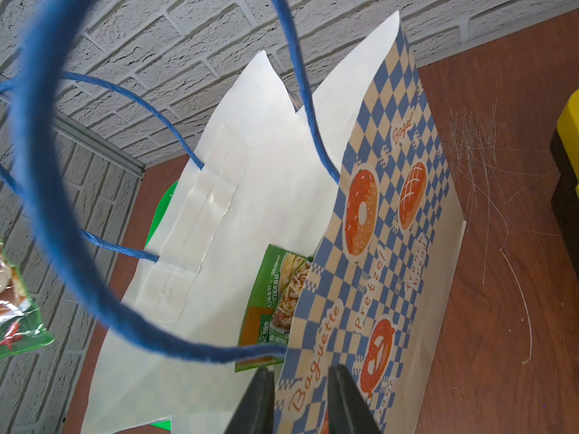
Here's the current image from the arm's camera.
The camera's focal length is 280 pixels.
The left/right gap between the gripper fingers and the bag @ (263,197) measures 4.2 centimeters to the left.
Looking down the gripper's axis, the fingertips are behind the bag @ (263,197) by 18.5 centimeters.
